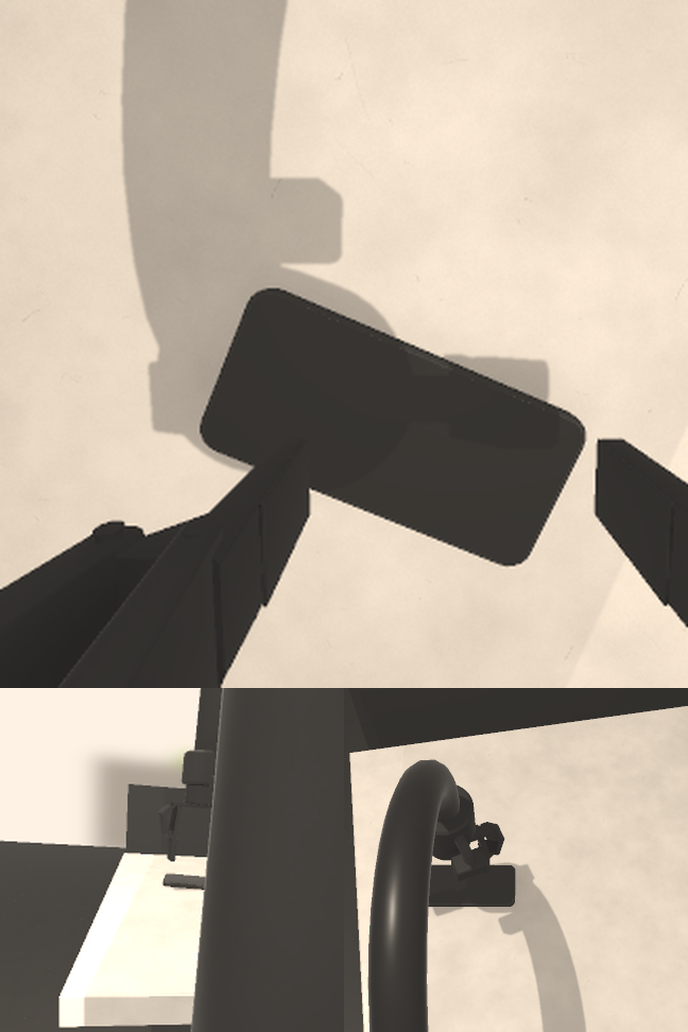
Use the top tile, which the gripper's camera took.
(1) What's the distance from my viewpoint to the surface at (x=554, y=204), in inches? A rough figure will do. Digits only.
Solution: 6
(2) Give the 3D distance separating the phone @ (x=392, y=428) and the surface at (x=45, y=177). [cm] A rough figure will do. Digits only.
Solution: 16
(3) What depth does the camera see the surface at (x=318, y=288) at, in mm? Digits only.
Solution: 170
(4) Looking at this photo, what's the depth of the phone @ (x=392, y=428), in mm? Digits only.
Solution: 166
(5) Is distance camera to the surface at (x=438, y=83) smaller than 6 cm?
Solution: no
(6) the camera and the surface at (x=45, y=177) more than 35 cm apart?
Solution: no
